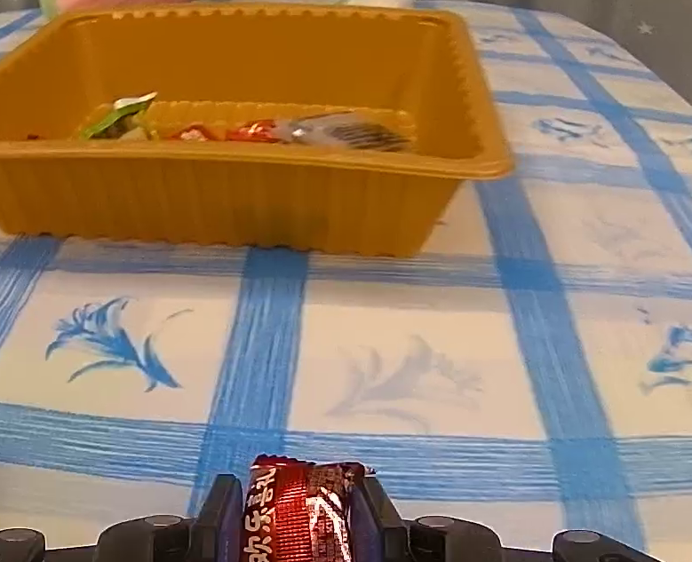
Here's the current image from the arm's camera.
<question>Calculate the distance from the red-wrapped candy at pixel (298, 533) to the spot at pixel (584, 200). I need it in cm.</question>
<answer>29.2 centimeters.</answer>
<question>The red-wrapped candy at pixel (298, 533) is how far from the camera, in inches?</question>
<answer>4.9 inches.</answer>
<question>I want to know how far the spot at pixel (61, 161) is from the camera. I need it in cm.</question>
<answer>26.0 centimeters.</answer>
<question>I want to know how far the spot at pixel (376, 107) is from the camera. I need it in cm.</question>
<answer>42.5 centimeters.</answer>
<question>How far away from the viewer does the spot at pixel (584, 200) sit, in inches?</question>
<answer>14.1 inches.</answer>
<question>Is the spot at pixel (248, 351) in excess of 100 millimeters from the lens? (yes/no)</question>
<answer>Yes.</answer>
